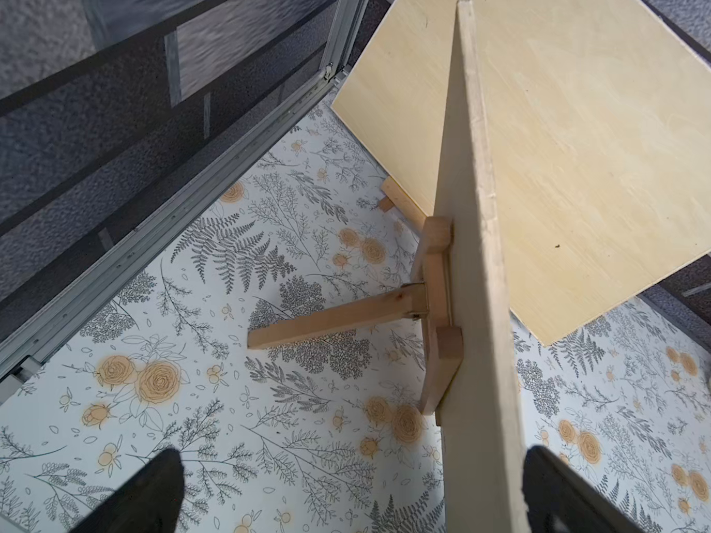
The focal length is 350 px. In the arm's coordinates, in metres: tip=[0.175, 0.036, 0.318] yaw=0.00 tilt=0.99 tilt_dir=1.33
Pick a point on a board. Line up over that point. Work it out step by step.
Board: pixel (642, 166)
Going straight down, the gripper lands at: (246, 459)
Offset right in the picture: about 0.358 m
Offset up in the picture: about 0.260 m
Picture right, in the arm's axes = (cos(yaw), sin(yaw)) = (cos(0.00), sin(0.00)) = (1.000, 0.000)
Picture up, in the arm's axes = (-sin(yaw), cos(yaw)) = (0.000, 1.000)
Move = offset right * picture right + offset up * picture up = 0.358 * (1.000, 0.000) + 0.260 * (0.000, 1.000) = (0.358, 0.260) m
Goal = tip + move = (0.175, 0.036) + (0.358, 0.260) = (0.533, 0.296) m
Length of the move = sqrt(0.358^2 + 0.260^2) = 0.442 m
Lined up to begin with (within 0.02 m)? 0.442 >= 0.02, so no
